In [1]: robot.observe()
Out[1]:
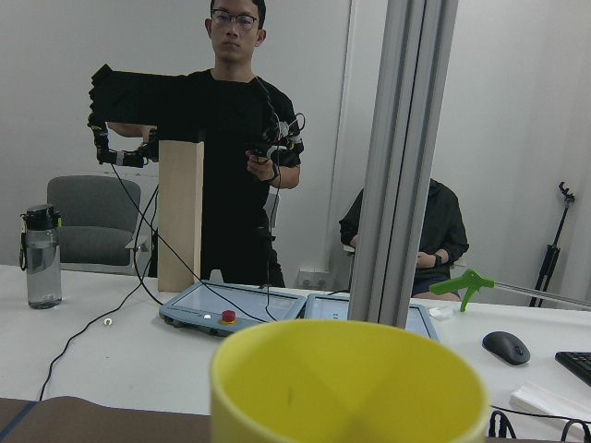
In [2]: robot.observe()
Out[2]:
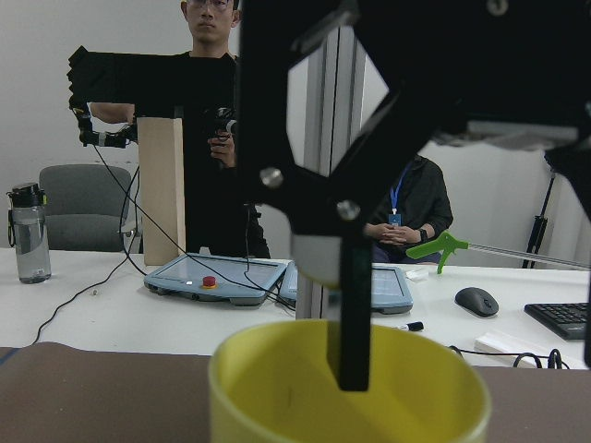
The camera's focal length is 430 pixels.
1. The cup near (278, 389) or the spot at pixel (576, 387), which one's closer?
The cup near (278, 389)
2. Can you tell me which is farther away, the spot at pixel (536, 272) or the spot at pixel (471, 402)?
The spot at pixel (536, 272)
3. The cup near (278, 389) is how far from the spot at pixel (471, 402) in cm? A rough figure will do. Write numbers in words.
Six centimetres
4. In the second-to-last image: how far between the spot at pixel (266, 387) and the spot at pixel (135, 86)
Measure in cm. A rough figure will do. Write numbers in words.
One hundred three centimetres
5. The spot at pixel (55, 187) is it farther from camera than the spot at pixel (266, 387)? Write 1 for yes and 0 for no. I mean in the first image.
1
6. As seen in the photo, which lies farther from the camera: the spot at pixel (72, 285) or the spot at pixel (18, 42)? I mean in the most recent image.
The spot at pixel (18, 42)
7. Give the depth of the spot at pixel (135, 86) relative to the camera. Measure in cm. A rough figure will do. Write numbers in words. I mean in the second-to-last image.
One hundred two centimetres
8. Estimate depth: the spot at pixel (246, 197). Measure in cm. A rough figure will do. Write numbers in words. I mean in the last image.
Fourteen centimetres
